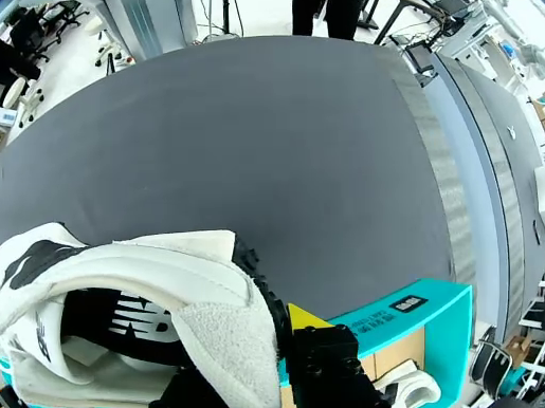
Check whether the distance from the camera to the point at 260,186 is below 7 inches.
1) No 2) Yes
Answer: 1
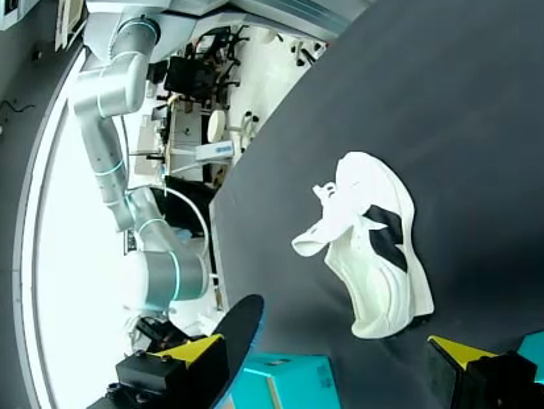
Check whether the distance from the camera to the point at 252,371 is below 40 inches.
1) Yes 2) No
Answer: 1
